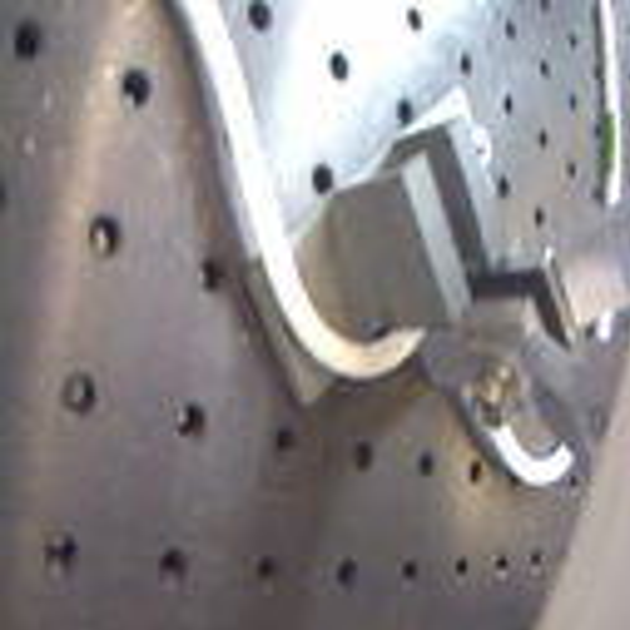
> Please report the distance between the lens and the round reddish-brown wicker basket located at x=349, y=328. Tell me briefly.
I can't spot any round reddish-brown wicker basket.
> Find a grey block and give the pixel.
x=399, y=235
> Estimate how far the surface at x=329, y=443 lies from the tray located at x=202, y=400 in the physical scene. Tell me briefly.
I can't see the tray here.
